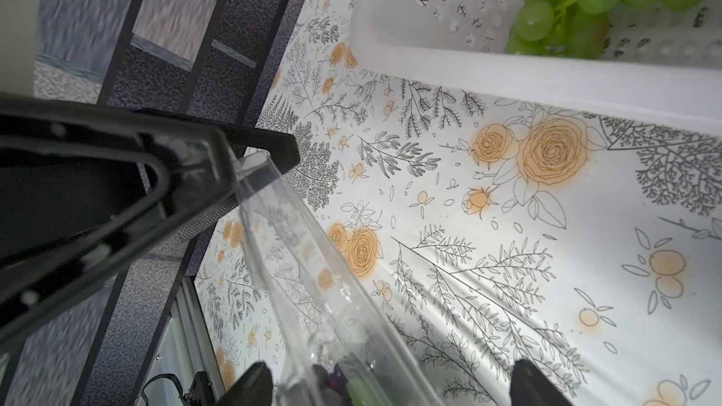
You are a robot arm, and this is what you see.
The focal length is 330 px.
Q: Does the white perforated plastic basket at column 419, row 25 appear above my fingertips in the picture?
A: Yes.
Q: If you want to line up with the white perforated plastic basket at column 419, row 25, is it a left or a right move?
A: Right.
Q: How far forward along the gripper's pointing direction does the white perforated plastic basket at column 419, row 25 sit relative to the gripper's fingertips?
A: Approximately 154mm.
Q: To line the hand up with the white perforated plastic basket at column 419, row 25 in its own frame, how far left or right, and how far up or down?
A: Right 18mm / up 83mm.
